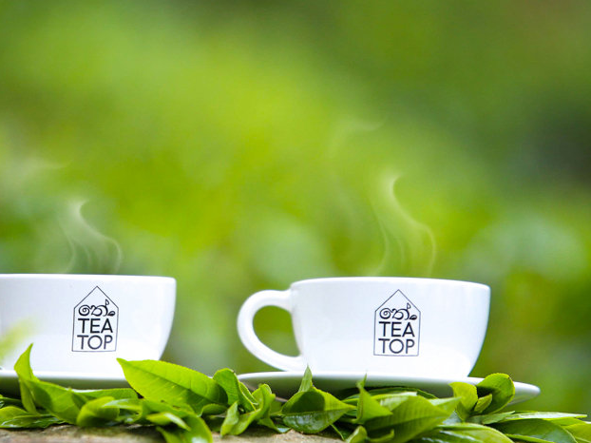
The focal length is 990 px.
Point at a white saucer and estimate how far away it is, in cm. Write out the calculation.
Pixel: (372, 380)
Edge pixels: (238, 377), (538, 389)
Size in pixels = √((538 - 238)² + (389 - 377)²) = 300 px
Real size ≈ 14.3 cm
Depth = focal length · real size / size in pixels = 990 · 14.3 / 300 = 47.2 cm
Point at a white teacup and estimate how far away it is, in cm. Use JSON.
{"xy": [64, 318], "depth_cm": 49.7}
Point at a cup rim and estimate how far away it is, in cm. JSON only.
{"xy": [74, 277], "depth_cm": 49.6}
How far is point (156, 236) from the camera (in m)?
0.723
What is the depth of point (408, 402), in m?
0.408
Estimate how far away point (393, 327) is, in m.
0.499
